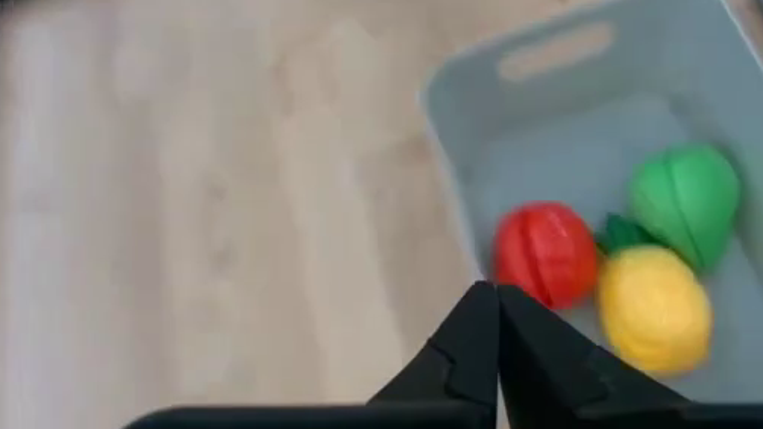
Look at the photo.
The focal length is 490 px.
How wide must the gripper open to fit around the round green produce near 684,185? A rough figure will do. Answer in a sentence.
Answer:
In reality, the round green produce near 684,185 is 5 cm wide.
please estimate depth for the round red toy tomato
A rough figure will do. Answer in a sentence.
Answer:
The round red toy tomato appears at a camera distance of 23 cm.
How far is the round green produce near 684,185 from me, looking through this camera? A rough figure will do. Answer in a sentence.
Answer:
Relative to the camera, the round green produce near 684,185 sits at a depth of 23 cm.
